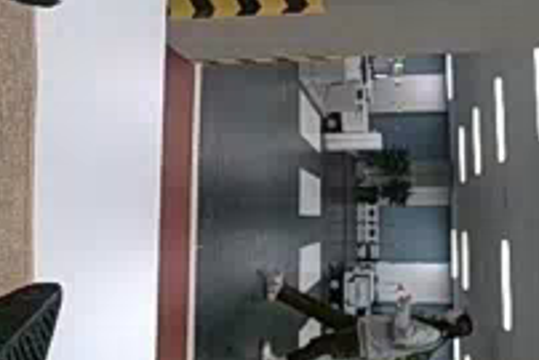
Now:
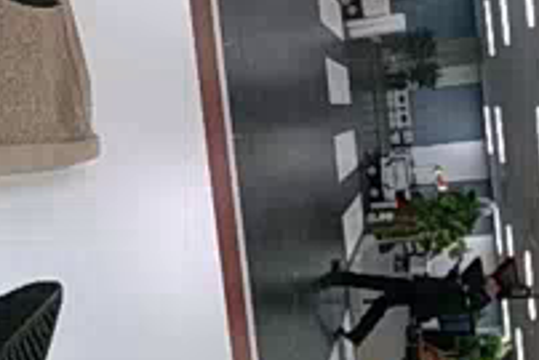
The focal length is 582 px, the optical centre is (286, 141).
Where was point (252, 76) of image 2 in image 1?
[224, 182]
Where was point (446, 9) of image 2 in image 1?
[423, 131]
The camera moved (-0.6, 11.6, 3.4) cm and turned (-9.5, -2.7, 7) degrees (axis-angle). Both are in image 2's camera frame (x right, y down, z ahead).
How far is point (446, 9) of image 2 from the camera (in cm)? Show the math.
Same point in image 1: (423, 131)
Lens distortion: small
Corrected for the turn = (423, 131) rotated by (9.5, 2.7, -7) degrees = (447, 14)
Parallax in y = 14 − 9 = 5 px, too small to triangulate
Estimated depth ≈ 938.9 cm
